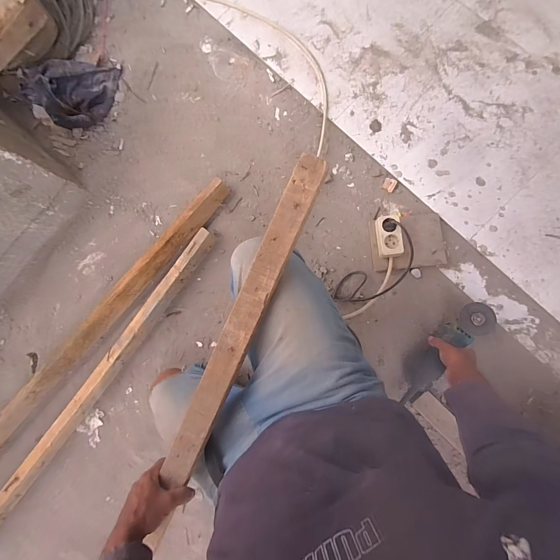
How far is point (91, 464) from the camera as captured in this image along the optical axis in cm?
85.7

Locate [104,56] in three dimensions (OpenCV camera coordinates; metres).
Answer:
(-0.561, -0.715, 0.945)

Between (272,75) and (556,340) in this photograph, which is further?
(272,75)

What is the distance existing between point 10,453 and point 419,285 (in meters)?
1.282

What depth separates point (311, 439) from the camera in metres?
0.370

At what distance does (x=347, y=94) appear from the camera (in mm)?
852

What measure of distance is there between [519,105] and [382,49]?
16.01 inches

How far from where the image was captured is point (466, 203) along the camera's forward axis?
79.3 centimetres

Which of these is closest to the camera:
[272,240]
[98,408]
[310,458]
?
[310,458]

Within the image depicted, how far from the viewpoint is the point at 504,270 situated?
2.532ft

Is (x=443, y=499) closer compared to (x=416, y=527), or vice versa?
(x=416, y=527)

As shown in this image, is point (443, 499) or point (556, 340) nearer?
point (443, 499)

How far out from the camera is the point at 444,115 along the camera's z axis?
0.820m

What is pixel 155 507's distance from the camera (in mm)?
479

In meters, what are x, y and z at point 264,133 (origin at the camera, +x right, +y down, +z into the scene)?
(-0.045, -0.438, 0.885)

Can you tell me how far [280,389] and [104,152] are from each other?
2.940 feet

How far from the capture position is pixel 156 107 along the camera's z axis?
918 millimetres

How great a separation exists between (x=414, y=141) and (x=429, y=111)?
0.095 metres

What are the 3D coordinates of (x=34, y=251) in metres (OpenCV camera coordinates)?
(-0.739, -0.085, 0.890)

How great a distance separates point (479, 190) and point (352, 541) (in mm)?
860

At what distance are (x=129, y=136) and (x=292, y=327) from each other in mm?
824

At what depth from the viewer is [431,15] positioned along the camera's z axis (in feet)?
2.783

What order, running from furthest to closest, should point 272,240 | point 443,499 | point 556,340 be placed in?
1. point 556,340
2. point 272,240
3. point 443,499
